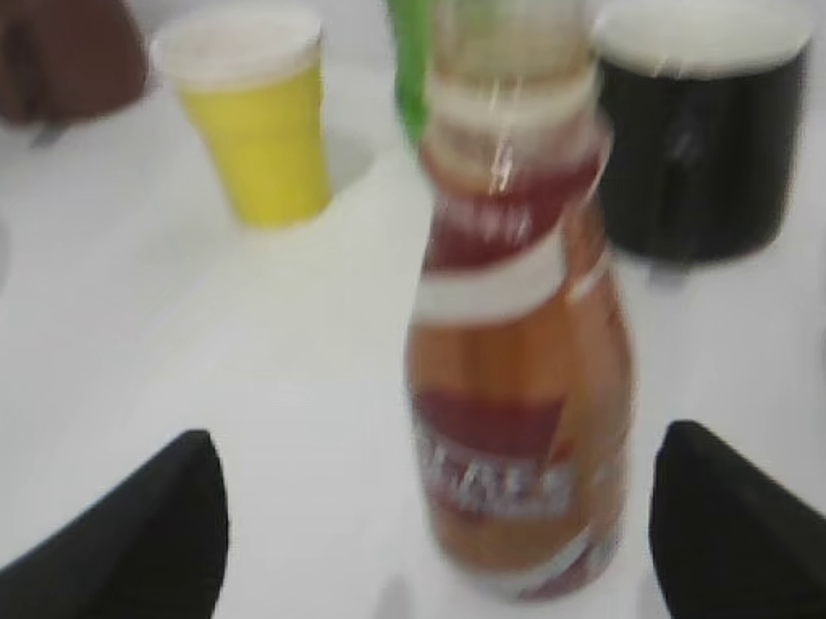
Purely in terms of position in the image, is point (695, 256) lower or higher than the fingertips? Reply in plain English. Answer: In the image, point (695, 256) appears higher than the fingertips.
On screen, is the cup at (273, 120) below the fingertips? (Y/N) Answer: N.
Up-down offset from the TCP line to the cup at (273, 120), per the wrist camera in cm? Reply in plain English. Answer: The up/down offset of the cup at (273, 120) from the tool axis, in the gripper's own frame, is 0.6 centimeters up.
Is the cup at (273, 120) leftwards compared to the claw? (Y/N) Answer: Y.
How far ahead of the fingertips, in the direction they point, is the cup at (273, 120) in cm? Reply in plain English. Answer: The approach-axis offset between the TCP and the cup at (273, 120) is 28.7 centimeters.
